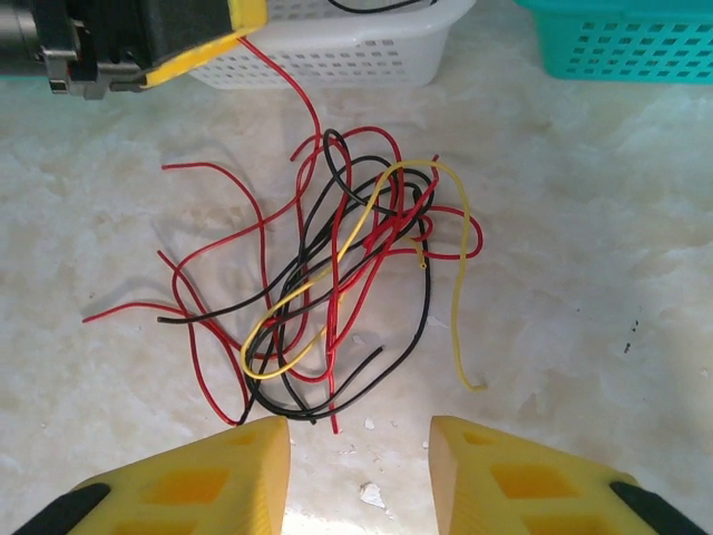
Comparing the point at (x=502, y=213) with the point at (x=222, y=110), the nearer to the camera is the point at (x=502, y=213).
Out of the point at (x=58, y=446) and the point at (x=374, y=387), closest to the camera is the point at (x=374, y=387).
The point at (x=290, y=143) has a depth from the camera of 35 centimeters.
The point at (x=121, y=410) is at a depth of 33 centimeters.
Looking through the camera, the point at (x=349, y=375) is about 29 centimeters away.
Straight-line distance, the point at (x=349, y=375) to the point at (x=290, y=143): 19 centimeters.
